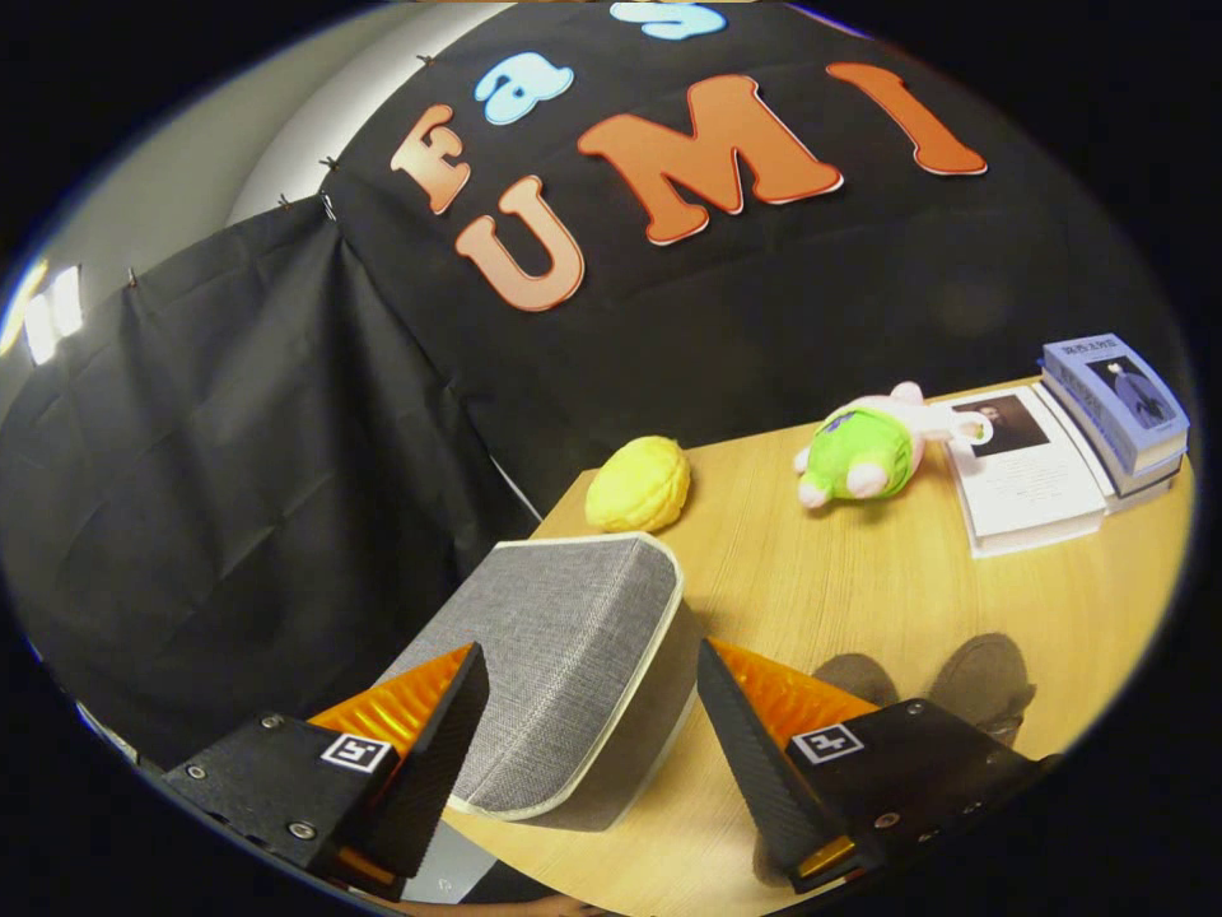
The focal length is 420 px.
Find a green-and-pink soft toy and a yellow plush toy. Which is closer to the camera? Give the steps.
Green-and-pink soft toy: at (870, 448), depth ≈ 32.4 cm
Yellow plush toy: at (639, 484), depth ≈ 56.3 cm
Depths: 32.4 < 56.3
Closer: green-and-pink soft toy
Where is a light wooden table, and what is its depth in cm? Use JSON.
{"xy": [885, 599], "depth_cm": 29.2}
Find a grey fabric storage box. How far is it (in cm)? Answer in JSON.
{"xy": [560, 662], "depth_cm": 22.0}
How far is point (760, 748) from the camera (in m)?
0.073
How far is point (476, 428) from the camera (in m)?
1.121
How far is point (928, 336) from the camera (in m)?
0.465
